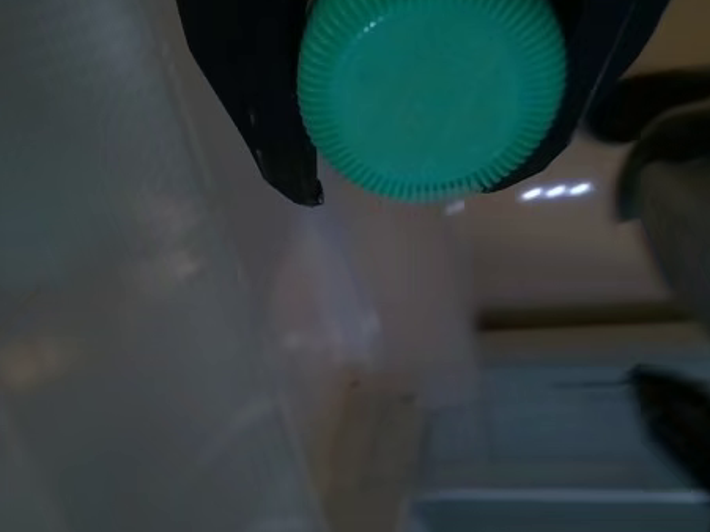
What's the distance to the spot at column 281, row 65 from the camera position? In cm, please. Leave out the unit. 7.4
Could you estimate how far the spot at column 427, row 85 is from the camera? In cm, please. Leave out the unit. 6.9
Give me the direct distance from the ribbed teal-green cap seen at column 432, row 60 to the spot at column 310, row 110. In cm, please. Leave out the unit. 1.5
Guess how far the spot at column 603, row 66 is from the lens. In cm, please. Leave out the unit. 7.7
